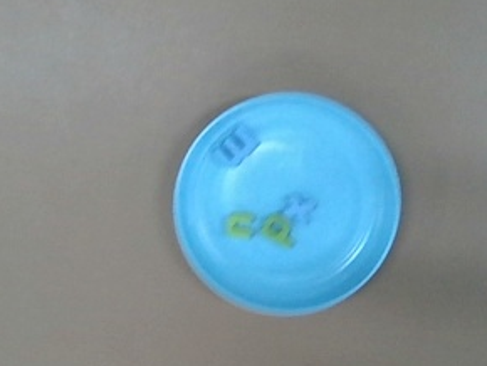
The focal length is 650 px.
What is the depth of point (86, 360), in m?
0.653
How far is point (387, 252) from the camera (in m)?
0.580
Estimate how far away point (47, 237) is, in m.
0.637
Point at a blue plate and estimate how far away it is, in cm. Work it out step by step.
Location: (288, 192)
Edges: (175, 203), (400, 203)
Span in pixels = 400 - 175 = 225 px
Physical span ≈ 20.0 cm
Distance = focal length * physical span / span in pixels = 650 * 20.0 / 225 = 57.8 cm
